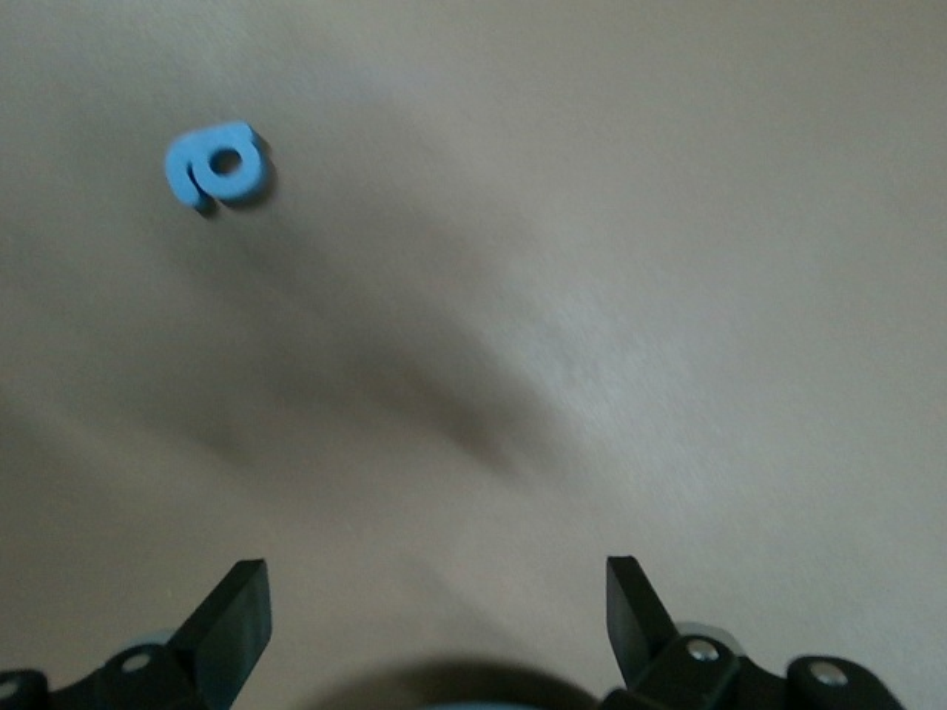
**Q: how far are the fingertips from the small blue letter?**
About 15.6 centimetres.

